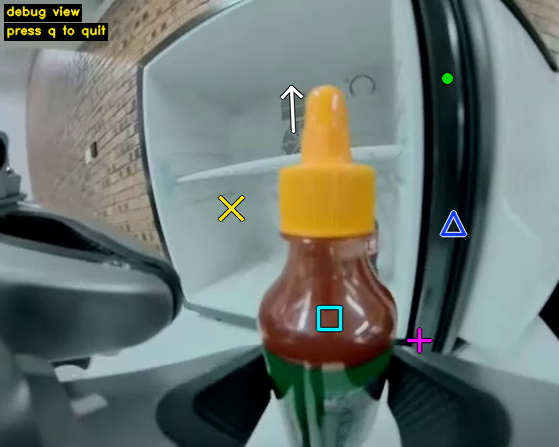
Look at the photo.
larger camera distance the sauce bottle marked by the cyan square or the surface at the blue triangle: the surface at the blue triangle
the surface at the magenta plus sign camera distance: 15.3 cm
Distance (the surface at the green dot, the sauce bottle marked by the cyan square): 16.9 cm
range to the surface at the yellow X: 47.2 cm
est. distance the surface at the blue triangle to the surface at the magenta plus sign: 12.8 cm
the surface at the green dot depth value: 9.7 cm
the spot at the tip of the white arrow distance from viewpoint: 38.8 cm
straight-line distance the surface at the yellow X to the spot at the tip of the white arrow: 28.3 cm
